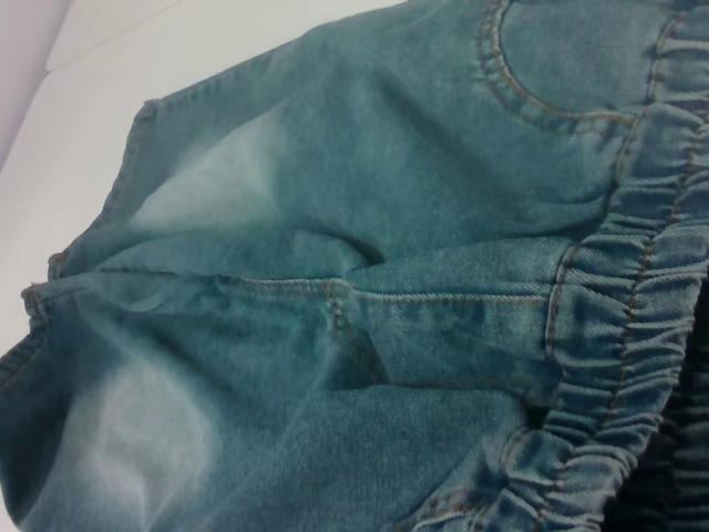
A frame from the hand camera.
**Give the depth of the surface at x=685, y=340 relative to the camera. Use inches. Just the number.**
8.2

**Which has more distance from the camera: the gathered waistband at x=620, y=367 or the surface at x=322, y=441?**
surface at x=322, y=441

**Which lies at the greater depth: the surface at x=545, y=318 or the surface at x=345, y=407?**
surface at x=345, y=407

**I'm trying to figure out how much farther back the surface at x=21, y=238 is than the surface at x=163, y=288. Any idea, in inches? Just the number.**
11.2

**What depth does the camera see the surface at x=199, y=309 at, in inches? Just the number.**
15.5

